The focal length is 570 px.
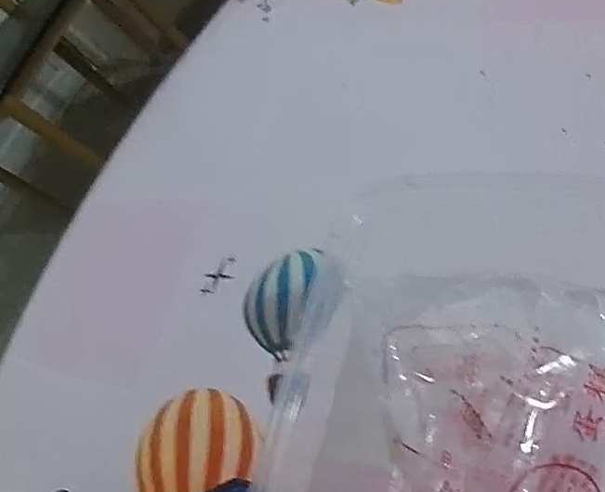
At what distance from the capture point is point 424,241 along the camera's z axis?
199mm

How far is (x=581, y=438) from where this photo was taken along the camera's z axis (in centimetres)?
13.6

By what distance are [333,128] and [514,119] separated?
0.080 m

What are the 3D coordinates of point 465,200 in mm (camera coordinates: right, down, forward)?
(57, -18, 199)

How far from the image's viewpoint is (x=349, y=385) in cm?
18.3

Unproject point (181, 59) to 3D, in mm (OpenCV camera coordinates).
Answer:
(-82, -129, 369)

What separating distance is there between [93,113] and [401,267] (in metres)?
1.573

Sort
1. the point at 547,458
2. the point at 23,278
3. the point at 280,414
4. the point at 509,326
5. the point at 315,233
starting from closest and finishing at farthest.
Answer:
the point at 547,458 < the point at 509,326 < the point at 280,414 < the point at 315,233 < the point at 23,278

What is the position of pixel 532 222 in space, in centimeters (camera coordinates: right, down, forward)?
(7.6, -1.0, 18.1)

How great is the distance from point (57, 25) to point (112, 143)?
513 millimetres

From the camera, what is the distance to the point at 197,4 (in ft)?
4.706

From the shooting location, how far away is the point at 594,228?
0.553ft

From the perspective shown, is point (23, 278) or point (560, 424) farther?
point (23, 278)

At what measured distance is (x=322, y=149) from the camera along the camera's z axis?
0.250m

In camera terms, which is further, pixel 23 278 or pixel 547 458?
pixel 23 278

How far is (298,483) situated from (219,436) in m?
0.040

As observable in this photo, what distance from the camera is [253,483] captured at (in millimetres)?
182

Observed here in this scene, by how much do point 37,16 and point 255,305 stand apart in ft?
3.424

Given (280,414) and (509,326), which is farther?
(280,414)

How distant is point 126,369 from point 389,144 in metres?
0.148

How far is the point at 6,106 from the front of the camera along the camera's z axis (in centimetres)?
87.0

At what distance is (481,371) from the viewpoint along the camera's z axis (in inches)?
6.29

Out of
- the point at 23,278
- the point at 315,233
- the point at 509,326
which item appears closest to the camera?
the point at 509,326
